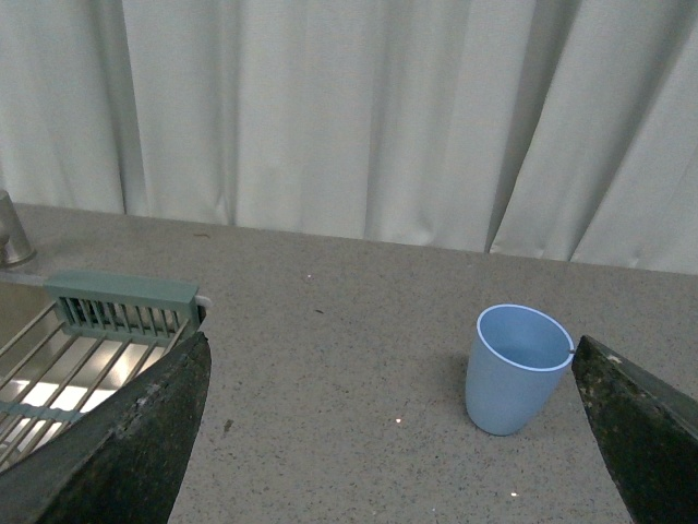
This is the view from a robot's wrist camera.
Estimate the cup's real width, not how big it looks in the image.
7.1 centimetres
What is the true 3D distance from the tap located at (x=17, y=251) to the cup located at (x=521, y=354)?
63.9 centimetres
Which object lies further away from the lens, the cup or the tap?
The tap
